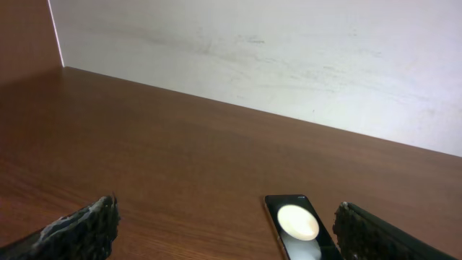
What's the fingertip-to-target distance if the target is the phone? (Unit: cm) About 25.0 centimetres
